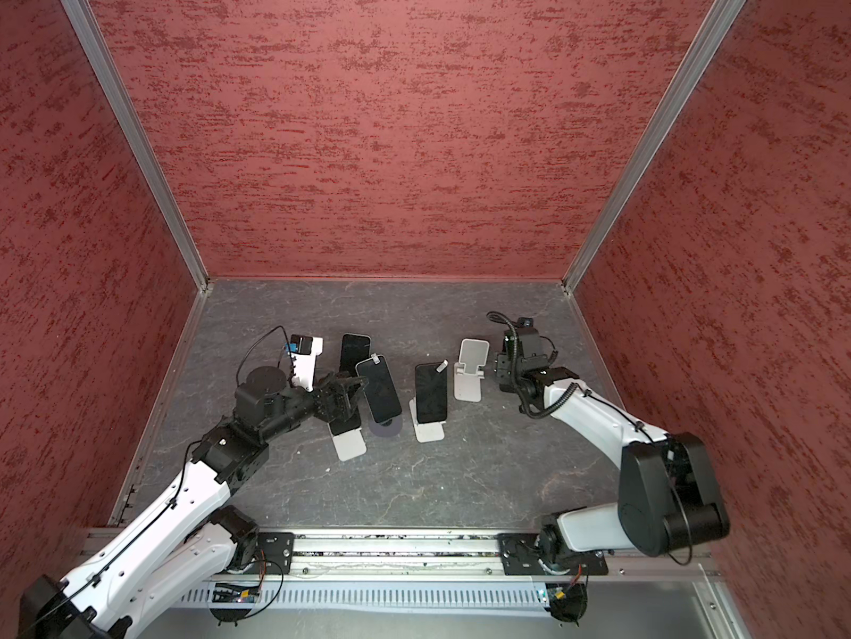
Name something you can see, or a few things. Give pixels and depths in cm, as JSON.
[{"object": "middle black phone with tag", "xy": [430, 381], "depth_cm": 88.7}, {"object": "aluminium front rail", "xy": [319, 552], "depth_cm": 76.7}, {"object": "front left white stand", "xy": [349, 444], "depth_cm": 89.1}, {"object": "round dark purple stand", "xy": [389, 428], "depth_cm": 92.6}, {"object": "tilted black phone with tag", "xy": [377, 379], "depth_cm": 85.2}, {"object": "white slotted cable duct", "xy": [275, 597], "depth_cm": 70.3}]
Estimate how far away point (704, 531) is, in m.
0.436
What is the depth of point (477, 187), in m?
0.998
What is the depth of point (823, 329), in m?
0.572
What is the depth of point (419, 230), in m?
1.121
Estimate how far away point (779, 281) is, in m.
0.634
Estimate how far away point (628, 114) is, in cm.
87.0
